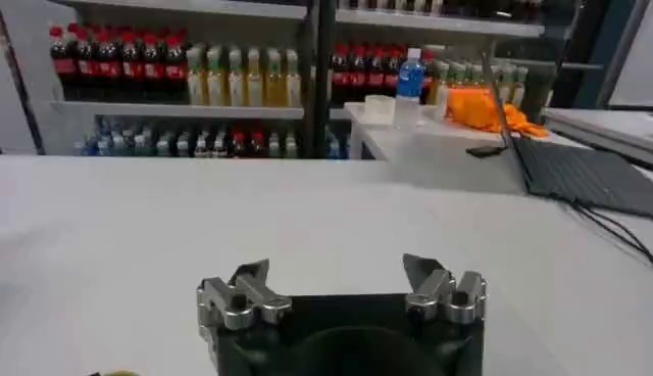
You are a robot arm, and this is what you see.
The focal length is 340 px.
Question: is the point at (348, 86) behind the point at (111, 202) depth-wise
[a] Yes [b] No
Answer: [a] Yes

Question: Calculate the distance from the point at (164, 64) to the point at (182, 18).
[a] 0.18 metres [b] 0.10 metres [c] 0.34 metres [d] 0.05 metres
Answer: [c] 0.34 metres

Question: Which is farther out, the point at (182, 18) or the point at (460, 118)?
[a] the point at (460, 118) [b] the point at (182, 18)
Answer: [b] the point at (182, 18)

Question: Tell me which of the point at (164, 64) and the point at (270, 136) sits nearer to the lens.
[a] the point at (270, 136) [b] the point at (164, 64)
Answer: [b] the point at (164, 64)

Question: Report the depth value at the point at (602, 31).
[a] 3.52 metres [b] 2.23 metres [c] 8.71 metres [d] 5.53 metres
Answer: [b] 2.23 metres

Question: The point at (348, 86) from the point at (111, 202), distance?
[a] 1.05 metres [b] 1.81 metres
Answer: [a] 1.05 metres

